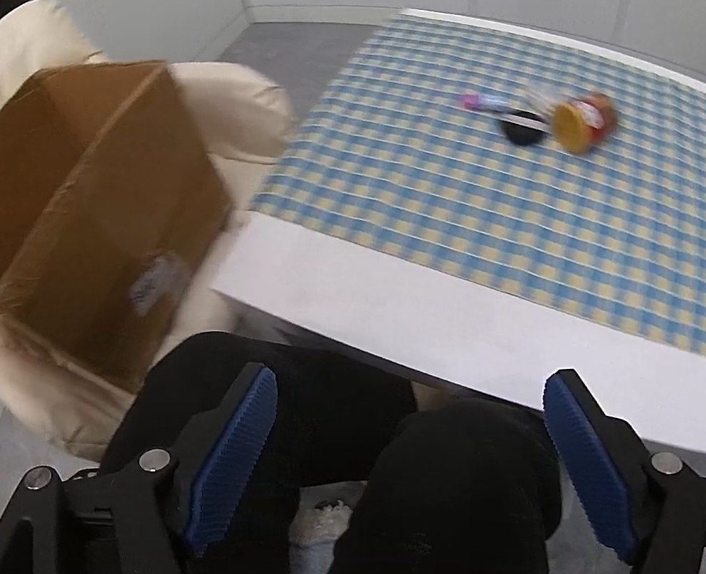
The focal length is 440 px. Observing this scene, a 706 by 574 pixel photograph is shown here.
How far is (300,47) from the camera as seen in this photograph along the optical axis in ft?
4.551

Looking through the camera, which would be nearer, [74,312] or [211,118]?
[74,312]

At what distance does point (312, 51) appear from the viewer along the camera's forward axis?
136.4cm

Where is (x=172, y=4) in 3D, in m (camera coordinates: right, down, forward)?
(-0.630, -0.910, 1.157)

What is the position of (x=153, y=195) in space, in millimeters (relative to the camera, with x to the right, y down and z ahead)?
(-202, -88, 406)

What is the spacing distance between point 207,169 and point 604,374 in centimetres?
46.5

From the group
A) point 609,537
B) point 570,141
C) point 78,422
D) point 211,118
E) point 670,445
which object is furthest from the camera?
point 211,118

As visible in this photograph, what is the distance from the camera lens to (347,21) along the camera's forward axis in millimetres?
1409

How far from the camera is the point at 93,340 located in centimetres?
37.4

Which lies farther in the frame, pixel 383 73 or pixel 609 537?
pixel 383 73

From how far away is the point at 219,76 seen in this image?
508mm

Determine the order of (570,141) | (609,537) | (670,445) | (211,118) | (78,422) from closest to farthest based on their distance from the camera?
(609,537) < (670,445) < (78,422) < (570,141) < (211,118)

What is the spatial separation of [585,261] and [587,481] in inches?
14.37

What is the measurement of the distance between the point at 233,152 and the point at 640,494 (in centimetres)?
61.4

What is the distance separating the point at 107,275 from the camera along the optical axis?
1.223 ft

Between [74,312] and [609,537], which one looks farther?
[74,312]

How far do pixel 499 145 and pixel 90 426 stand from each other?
1.766 ft

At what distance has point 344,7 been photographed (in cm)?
135.5

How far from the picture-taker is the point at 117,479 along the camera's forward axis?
2.80 inches

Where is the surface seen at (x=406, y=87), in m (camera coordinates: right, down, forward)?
(0.066, -0.262, 0.537)

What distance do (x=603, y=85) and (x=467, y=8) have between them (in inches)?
36.96

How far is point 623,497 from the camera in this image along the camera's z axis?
0.063m

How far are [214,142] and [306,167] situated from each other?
0.182m
